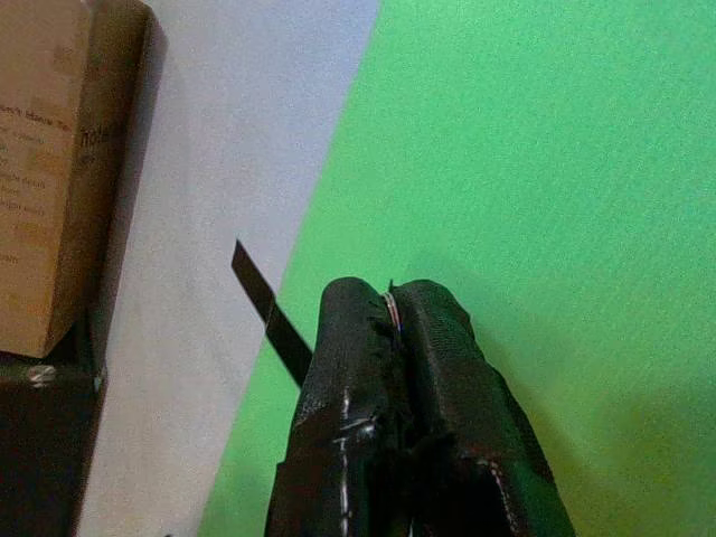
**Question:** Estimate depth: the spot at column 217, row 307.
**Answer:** Roughly 10.9in.

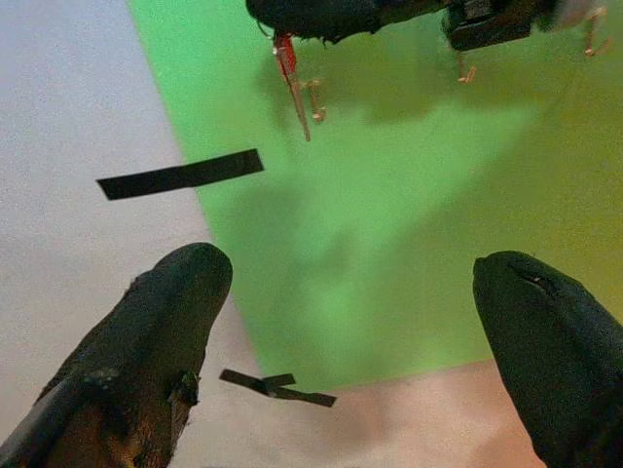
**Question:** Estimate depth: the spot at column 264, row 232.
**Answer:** Roughly 12.1in.

